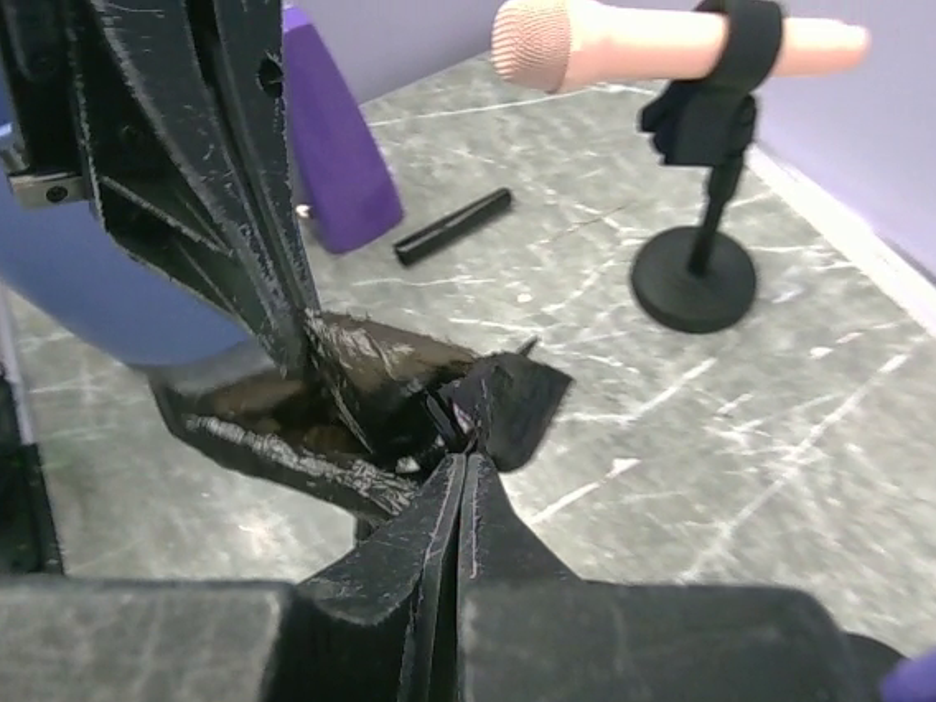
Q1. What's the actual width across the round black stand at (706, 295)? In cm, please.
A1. around 11cm

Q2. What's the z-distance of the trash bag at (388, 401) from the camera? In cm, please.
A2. around 17cm

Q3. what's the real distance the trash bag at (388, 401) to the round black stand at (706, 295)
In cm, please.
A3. around 45cm

